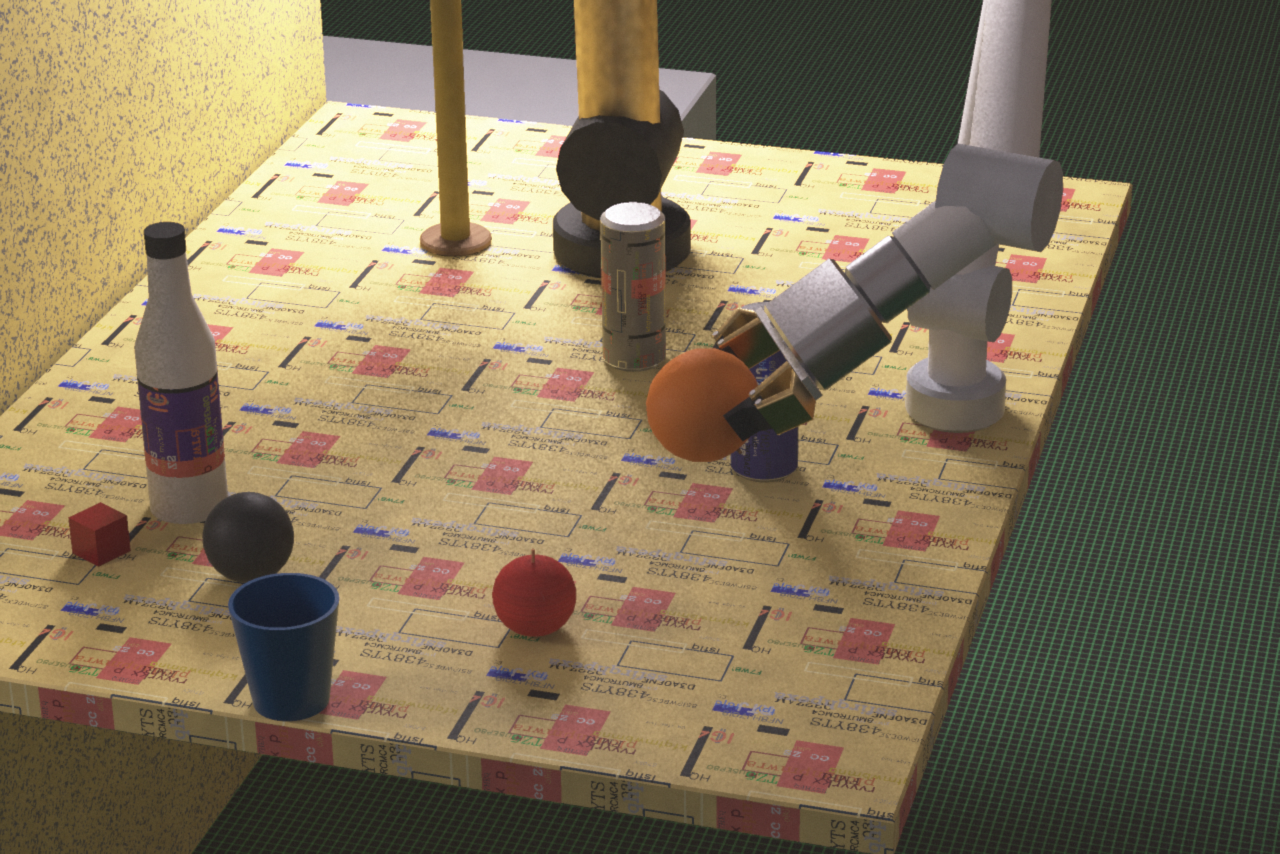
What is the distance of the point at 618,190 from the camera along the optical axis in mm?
2611

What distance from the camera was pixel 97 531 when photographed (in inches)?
86.39

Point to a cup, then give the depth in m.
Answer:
(286, 642), 1.980 m

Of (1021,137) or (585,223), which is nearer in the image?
(1021,137)

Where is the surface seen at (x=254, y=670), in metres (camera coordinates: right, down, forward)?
(-0.260, 0.164, 2.003)

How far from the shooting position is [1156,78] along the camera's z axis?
15.704 feet

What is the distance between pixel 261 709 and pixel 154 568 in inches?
8.86

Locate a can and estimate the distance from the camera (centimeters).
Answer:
[633,286], 244.1 centimeters

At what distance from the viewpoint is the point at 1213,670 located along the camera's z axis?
3.226 metres

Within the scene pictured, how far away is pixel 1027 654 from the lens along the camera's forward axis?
325.8 cm

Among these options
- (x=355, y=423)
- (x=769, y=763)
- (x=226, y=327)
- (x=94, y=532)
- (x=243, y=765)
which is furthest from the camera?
(x=243, y=765)

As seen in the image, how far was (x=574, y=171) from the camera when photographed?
261.1 cm

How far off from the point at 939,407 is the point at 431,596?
1.518ft

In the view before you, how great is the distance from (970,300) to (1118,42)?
8.899 ft

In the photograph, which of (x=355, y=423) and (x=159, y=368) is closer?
(x=159, y=368)

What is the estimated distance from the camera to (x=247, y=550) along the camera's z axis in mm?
2144

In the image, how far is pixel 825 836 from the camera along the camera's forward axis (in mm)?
1932

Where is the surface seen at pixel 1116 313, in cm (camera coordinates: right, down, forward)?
(64.4, -15.3, 401.7)

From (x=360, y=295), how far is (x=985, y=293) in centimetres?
59.4
